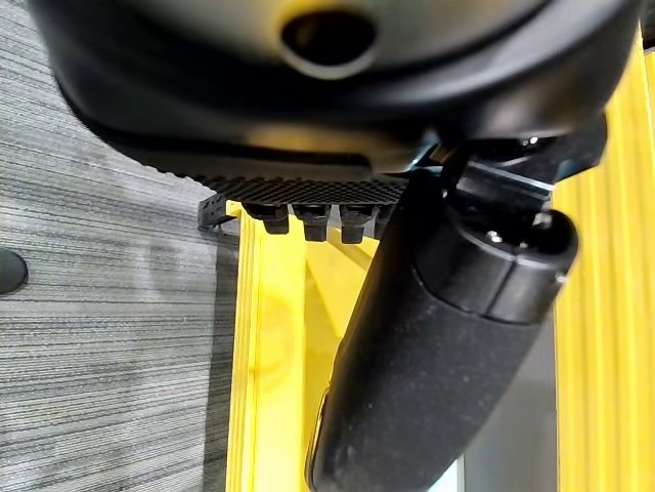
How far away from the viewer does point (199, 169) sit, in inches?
2.5 inches.
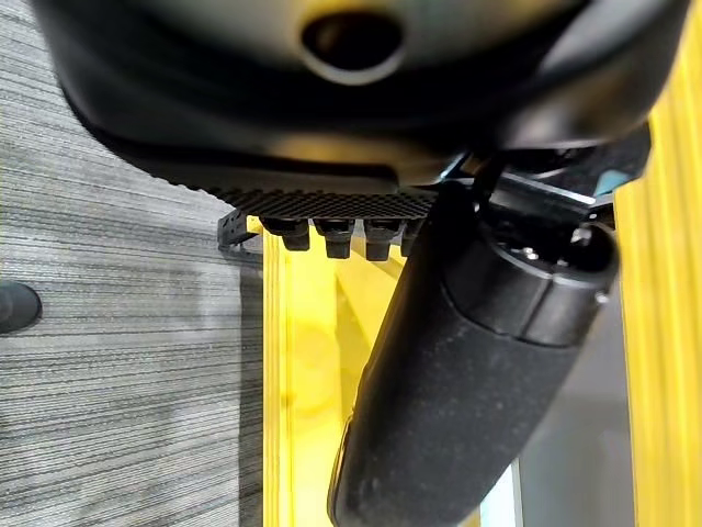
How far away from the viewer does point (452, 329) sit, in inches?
2.6 inches.
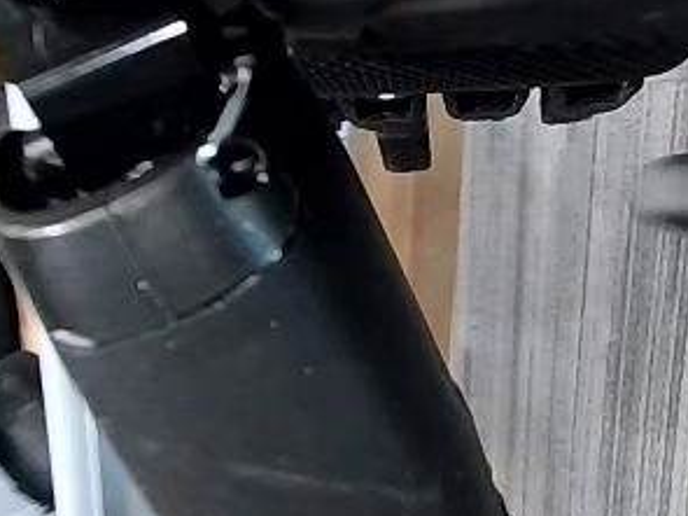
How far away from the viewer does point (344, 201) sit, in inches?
2.9 inches.
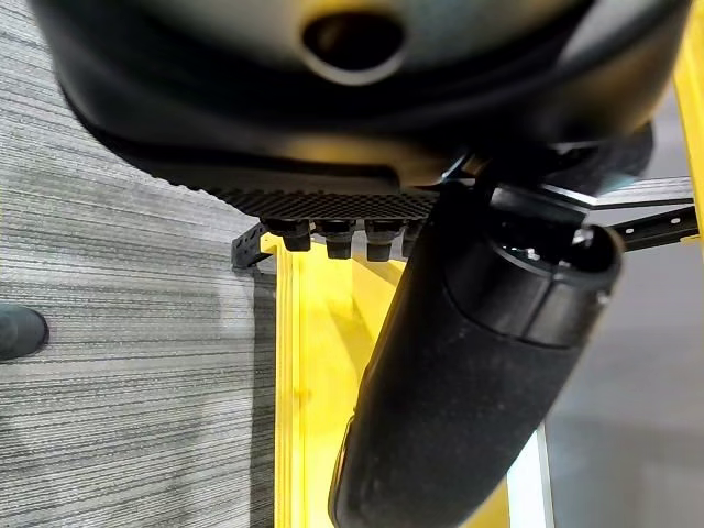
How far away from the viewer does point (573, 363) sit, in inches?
2.6 inches.
